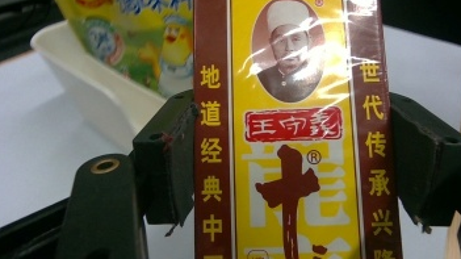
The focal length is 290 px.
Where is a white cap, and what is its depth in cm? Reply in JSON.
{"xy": [288, 12], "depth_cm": 8.0}
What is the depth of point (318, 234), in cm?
7.1
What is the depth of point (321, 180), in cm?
7.3
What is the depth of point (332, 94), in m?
0.077
